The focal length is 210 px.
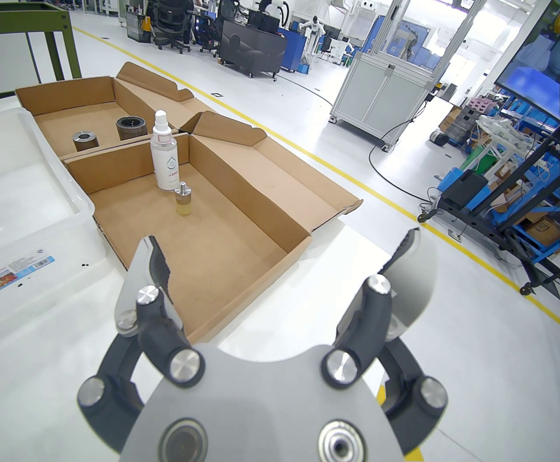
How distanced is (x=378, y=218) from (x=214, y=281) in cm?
158.3

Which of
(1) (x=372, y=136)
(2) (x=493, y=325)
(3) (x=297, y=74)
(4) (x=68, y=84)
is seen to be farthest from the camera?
(3) (x=297, y=74)

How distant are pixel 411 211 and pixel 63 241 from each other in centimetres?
218.4

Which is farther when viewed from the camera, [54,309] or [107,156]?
[107,156]

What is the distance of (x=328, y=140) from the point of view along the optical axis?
243.2 cm

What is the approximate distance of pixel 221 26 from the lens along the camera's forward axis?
352.7cm

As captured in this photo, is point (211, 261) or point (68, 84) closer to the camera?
point (211, 261)

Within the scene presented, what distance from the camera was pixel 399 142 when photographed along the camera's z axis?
320.1 cm

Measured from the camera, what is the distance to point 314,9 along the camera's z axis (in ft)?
18.174

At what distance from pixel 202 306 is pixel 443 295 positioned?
1526 mm

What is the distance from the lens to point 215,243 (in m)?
0.352

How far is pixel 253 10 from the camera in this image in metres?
3.196

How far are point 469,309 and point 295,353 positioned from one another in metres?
1.560

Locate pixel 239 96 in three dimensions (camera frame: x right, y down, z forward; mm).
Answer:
(-464, -1611, 2642)

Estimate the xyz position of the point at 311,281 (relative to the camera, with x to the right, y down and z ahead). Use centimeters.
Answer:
(6.1, 10.1, 35.4)

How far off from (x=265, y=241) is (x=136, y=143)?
28.8 centimetres

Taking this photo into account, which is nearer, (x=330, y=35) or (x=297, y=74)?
(x=297, y=74)

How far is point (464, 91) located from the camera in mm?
4469

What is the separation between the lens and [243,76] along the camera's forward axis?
3424 millimetres

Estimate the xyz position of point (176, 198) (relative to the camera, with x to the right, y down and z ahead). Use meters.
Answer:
(-0.168, -0.040, 0.353)

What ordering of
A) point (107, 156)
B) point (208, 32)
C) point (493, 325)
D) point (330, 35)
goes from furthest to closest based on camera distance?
point (330, 35) > point (208, 32) > point (493, 325) > point (107, 156)

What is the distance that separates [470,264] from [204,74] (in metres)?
3.787

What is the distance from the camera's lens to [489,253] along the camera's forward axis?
5.784 ft
